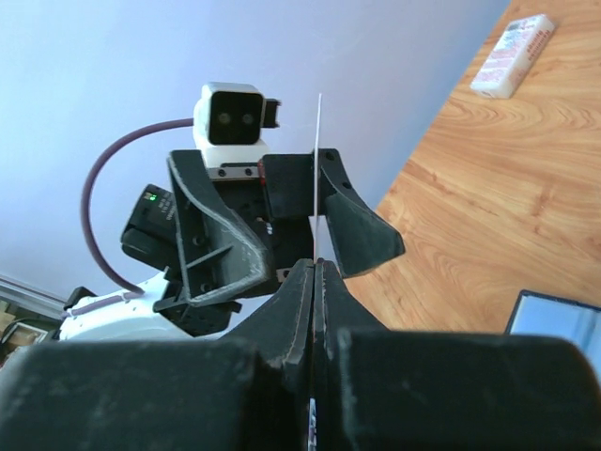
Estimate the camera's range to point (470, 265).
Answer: 46.6 centimeters
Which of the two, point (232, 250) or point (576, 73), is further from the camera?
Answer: point (576, 73)
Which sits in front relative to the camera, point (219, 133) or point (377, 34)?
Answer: point (219, 133)
